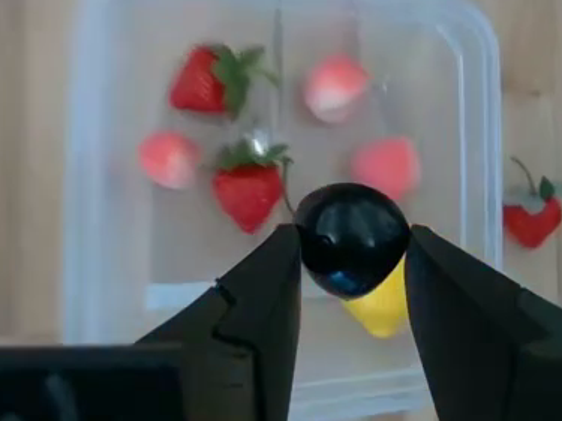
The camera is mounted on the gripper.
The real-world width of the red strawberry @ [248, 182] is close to 0.032m.
